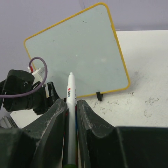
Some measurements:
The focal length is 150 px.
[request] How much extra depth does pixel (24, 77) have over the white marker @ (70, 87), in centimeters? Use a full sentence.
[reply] Along the optical axis, pixel (24, 77) is offset behind the white marker @ (70, 87) by 23.2 centimetres.
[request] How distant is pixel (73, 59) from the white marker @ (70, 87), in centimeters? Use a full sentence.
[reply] As the crow flies, the white marker @ (70, 87) to pixel (73, 59) is 37.8 centimetres.
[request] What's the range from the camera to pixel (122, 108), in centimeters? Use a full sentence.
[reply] The picture puts pixel (122, 108) at a depth of 49.1 centimetres.
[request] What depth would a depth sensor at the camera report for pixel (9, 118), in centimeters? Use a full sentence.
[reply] Pixel (9, 118) sits 75.2 centimetres from the camera.
